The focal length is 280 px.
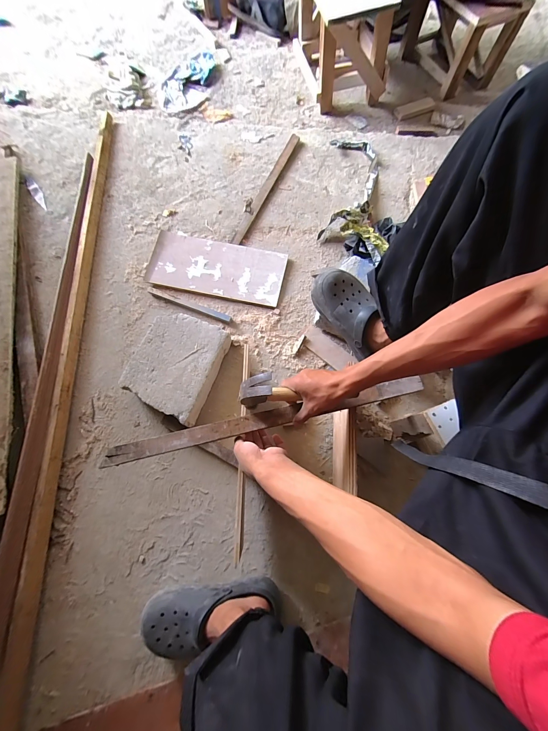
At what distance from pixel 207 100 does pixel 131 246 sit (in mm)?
765

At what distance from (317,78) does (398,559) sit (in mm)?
1460

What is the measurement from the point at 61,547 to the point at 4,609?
0.422ft

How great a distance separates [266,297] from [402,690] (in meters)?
0.749

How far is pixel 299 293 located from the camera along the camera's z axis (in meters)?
0.820

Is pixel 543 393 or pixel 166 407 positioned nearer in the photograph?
pixel 543 393

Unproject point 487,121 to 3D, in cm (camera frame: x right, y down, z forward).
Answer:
(23.8, -27.3, 31.4)

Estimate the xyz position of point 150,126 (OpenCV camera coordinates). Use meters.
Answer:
(-0.458, -0.887, 1.045)

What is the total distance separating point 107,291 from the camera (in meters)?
0.849

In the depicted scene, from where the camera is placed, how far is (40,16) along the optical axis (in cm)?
131.9

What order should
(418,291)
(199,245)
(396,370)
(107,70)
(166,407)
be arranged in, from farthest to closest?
(107,70)
(199,245)
(166,407)
(418,291)
(396,370)

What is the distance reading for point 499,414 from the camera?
0.359 meters

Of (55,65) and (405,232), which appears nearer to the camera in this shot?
(405,232)

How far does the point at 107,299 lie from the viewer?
0.837 meters

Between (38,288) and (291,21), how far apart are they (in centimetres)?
151.4

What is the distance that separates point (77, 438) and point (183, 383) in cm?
31.9

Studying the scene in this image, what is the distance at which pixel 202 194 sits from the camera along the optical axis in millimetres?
935

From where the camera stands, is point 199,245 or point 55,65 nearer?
point 199,245

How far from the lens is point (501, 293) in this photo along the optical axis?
322 millimetres

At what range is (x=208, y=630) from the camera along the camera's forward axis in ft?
1.657

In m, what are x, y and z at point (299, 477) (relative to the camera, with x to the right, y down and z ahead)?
(0.035, 0.157, 0.393)

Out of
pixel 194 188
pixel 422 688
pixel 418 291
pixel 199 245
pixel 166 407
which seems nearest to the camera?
pixel 422 688

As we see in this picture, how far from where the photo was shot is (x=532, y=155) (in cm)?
28.6
